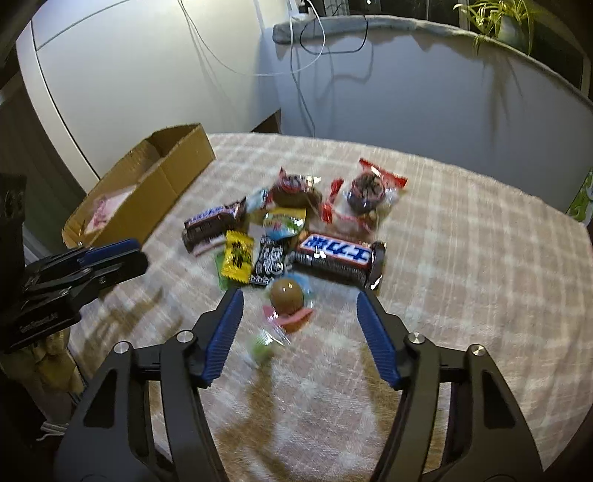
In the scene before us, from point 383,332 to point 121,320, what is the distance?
25.4cm

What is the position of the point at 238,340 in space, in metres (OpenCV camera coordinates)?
(-0.046, 0.082, 0.160)

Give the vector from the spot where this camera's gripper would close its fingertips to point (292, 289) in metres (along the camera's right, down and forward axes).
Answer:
(-0.005, 0.005, 0.040)

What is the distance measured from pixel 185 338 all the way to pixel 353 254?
0.133 meters

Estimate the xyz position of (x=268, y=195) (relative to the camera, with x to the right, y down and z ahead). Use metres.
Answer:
(-0.029, -0.039, 0.224)

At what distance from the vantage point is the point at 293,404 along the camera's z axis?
125mm

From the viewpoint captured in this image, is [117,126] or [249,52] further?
[249,52]

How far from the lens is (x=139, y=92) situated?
31.8 centimetres

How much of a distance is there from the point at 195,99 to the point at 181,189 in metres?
0.327

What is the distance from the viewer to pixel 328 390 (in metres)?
0.128

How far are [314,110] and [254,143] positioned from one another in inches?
18.50

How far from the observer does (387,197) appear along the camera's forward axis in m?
0.226

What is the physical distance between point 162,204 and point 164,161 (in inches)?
2.22

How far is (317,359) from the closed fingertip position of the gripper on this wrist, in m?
0.055

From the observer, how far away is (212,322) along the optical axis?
0.086 metres

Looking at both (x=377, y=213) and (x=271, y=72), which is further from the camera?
(x=271, y=72)

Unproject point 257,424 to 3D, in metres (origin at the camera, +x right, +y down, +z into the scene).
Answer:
(-0.028, 0.133, 0.117)

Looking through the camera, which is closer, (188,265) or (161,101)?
(188,265)

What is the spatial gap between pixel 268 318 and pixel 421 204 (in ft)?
0.607

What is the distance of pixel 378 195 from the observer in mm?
196

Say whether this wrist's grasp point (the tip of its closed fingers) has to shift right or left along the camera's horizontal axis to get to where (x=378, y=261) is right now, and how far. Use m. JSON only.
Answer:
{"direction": "right", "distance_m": 0.062}

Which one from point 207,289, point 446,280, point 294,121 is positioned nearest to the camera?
point 446,280

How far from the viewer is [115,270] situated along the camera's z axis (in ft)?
0.376

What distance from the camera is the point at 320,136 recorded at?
0.774 meters

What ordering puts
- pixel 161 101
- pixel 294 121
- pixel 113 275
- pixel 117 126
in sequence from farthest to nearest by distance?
pixel 294 121, pixel 161 101, pixel 117 126, pixel 113 275

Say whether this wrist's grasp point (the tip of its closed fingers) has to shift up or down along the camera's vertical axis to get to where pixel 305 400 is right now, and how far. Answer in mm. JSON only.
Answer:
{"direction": "down", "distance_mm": 76}

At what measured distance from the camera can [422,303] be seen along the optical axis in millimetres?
154
